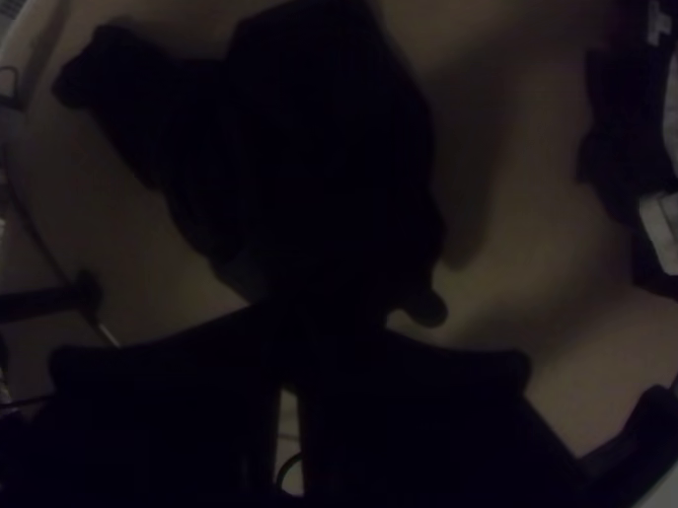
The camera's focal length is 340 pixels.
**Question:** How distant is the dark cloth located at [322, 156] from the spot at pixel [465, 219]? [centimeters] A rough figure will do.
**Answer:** 12 centimeters

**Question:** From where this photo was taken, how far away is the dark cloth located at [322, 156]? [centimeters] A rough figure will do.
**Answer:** 20 centimeters

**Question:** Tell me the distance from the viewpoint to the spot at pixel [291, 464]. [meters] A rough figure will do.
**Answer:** 0.28 meters

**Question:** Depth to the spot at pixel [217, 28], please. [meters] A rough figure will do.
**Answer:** 0.26 meters

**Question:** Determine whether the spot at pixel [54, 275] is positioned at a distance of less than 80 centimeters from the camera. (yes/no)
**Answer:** yes

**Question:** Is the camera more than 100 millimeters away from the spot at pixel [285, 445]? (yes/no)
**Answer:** yes

